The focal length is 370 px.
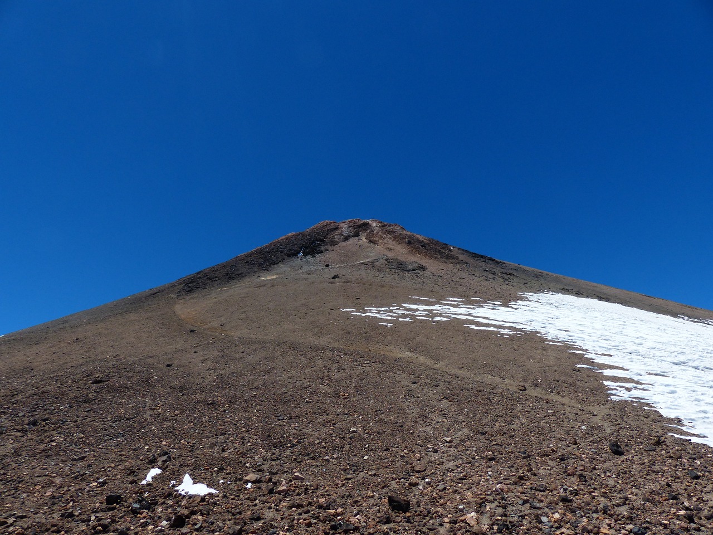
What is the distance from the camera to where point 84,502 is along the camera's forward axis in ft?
18.2

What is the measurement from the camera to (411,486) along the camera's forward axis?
5.88 metres

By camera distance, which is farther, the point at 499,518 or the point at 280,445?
the point at 280,445

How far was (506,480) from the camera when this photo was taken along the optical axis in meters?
5.96

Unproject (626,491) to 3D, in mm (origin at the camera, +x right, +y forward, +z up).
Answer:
(4104, 5676, -3409)

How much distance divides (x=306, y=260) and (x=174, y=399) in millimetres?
20225

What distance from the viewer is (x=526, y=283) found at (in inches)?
1043

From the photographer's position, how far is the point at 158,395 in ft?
31.5

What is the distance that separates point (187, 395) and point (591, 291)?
2858 centimetres

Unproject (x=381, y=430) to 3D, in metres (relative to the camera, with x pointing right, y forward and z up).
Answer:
(0.51, 7.71, -3.37)

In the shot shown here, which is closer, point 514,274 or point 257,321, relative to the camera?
point 257,321

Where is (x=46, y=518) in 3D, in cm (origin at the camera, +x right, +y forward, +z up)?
(-433, 522, -351)

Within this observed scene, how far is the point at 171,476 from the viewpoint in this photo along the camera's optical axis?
6223 mm

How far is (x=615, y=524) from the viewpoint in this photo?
4965 millimetres

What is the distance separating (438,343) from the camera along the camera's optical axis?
1345cm

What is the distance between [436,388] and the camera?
977cm

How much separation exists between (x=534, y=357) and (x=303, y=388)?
770 cm

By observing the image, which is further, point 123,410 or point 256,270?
point 256,270

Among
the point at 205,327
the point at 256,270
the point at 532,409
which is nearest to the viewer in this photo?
the point at 532,409

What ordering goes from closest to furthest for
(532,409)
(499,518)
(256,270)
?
(499,518), (532,409), (256,270)

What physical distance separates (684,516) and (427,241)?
2860 centimetres

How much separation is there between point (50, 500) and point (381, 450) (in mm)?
5227

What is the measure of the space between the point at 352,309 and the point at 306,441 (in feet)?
34.7
